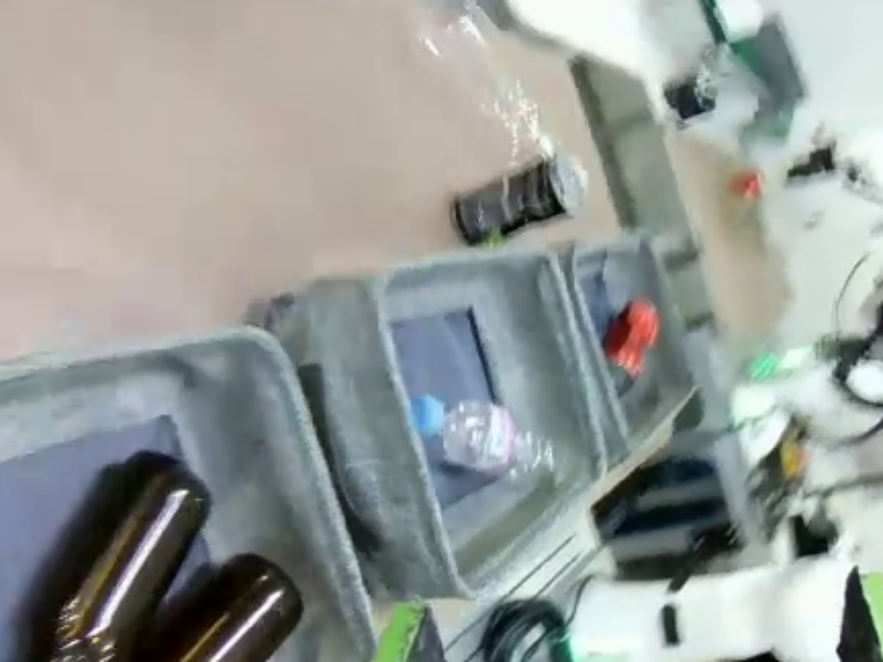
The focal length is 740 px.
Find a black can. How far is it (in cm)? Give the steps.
Location: (520, 207)
Edge pixels: (455, 223), (585, 175)
Size in the image = sqrt((585 - 455)^2 + (223 - 175)^2) = 139 px
Actual size ≈ 13.3 cm
Depth = focal length * actual size / size in the image = 740 * 13.3 / 139 = 70.8 cm
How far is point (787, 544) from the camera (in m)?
1.987
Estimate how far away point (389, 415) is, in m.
0.439
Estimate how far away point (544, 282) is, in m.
0.665
